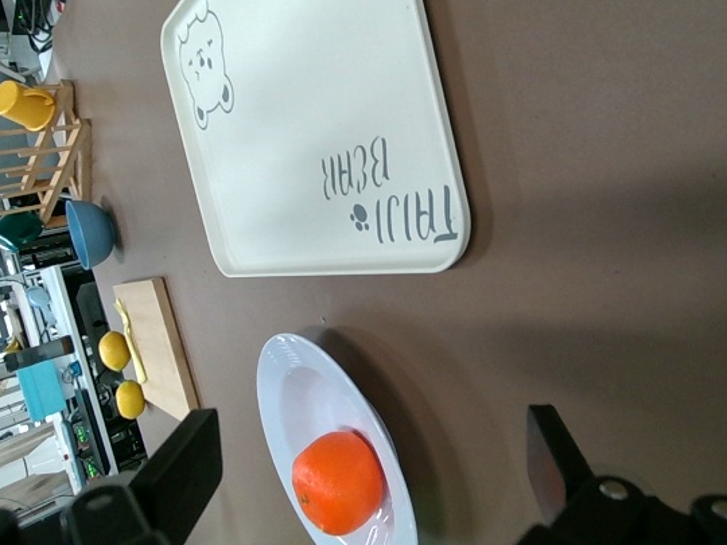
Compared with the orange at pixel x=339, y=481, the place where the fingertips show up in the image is higher.
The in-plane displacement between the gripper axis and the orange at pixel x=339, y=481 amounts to 3.8cm to the left and 15.1cm down.
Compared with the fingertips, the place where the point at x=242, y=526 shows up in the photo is lower.
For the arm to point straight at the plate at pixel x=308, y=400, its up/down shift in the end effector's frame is 12.9cm down.
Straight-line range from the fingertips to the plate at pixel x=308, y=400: 31.9cm.
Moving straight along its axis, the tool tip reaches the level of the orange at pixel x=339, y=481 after 19.7cm.
